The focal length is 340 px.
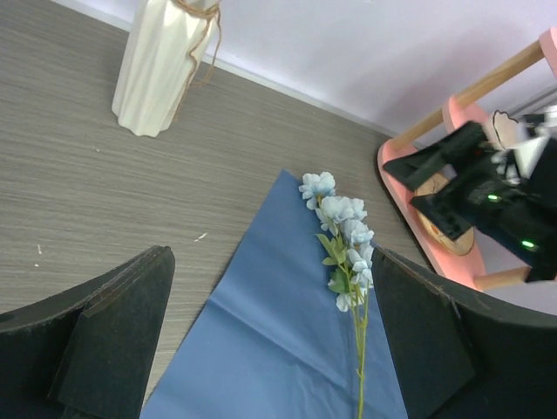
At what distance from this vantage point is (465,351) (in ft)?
0.25

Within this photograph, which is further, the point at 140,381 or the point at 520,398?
the point at 140,381

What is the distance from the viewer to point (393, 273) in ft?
0.40

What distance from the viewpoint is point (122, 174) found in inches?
17.71

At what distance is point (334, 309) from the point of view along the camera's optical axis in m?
0.55

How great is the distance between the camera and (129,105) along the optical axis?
43.5 cm

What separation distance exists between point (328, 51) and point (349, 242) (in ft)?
1.19

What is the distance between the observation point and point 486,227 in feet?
1.11

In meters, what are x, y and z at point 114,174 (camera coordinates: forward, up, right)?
(0.444, 0.046, -0.213)

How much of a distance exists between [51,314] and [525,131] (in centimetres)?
44.4

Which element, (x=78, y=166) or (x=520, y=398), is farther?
(x=78, y=166)

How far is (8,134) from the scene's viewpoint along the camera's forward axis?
0.39 meters

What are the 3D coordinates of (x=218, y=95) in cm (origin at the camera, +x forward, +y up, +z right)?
(59.1, 19.6, -10.4)

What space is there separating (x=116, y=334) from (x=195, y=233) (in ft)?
1.26

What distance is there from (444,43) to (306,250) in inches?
18.59

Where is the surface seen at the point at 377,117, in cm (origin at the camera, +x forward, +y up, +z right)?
(82.9, 22.3, 24.1)

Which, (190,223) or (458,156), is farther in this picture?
(190,223)

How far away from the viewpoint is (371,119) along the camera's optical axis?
0.83 meters

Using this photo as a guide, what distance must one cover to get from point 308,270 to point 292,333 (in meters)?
0.10

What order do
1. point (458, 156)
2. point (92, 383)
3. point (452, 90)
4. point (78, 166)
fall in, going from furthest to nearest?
point (452, 90) > point (78, 166) > point (458, 156) > point (92, 383)

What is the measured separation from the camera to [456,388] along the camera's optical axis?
0.08 meters

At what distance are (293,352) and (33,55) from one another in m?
0.53

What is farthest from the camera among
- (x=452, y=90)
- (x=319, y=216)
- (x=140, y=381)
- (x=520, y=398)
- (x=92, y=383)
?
(x=452, y=90)
